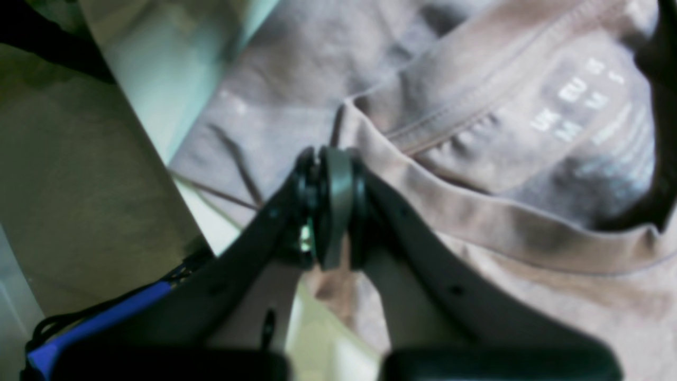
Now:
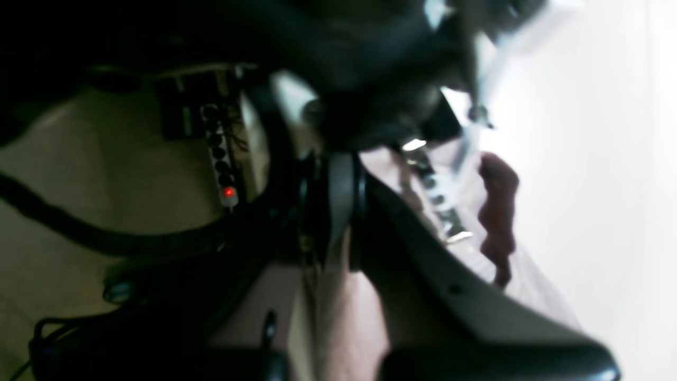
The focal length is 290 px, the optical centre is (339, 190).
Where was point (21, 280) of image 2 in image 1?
[121, 273]
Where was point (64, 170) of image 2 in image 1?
[114, 171]
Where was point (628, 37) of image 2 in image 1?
out of view
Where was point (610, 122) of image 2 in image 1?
out of view
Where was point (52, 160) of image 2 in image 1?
[101, 164]
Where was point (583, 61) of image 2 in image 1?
out of view
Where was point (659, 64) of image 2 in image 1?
out of view
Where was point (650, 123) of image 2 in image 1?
out of view
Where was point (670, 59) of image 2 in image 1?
out of view
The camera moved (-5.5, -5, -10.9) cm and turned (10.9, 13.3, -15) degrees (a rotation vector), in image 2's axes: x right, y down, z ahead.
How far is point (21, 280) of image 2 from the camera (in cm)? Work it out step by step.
In image 1: (121, 273)
Lens distortion: too large to triangulate
Depth: about 77.3 cm
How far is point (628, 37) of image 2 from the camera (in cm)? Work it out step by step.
In image 1: out of view, so can't triangulate
Depth: about 28.7 cm
